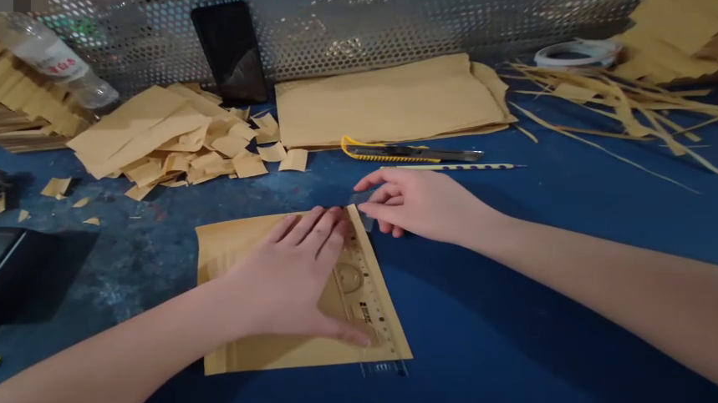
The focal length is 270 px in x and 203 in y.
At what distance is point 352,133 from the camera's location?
38.1 centimetres

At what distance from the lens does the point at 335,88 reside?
436mm

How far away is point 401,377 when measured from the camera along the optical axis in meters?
0.231

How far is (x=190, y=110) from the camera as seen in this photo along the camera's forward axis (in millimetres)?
347

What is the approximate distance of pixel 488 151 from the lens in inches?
15.25

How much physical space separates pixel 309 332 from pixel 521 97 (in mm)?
477

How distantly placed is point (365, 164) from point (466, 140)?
0.132 m

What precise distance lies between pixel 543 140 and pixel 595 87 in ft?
0.432

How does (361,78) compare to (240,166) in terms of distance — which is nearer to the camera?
(240,166)

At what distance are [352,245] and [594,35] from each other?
1.889 feet

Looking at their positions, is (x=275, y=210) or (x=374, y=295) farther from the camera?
(x=275, y=210)

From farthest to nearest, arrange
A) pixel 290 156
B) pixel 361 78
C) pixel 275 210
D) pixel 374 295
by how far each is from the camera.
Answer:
1. pixel 361 78
2. pixel 290 156
3. pixel 275 210
4. pixel 374 295

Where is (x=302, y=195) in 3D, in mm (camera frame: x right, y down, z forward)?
(-69, -9, 323)

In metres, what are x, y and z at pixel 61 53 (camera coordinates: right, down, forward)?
(-0.374, -0.255, 0.247)

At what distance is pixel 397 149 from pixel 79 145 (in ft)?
1.456

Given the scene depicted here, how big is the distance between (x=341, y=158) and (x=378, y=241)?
15.2 centimetres

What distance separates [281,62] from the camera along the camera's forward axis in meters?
0.420

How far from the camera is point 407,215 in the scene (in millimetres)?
273

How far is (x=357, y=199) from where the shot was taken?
0.316 m

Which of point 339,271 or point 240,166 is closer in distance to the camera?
point 339,271

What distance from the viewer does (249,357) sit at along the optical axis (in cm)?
22.1

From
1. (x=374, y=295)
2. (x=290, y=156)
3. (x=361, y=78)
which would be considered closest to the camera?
(x=374, y=295)

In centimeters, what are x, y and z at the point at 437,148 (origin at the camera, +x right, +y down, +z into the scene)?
(9.1, -8.7, 37.2)
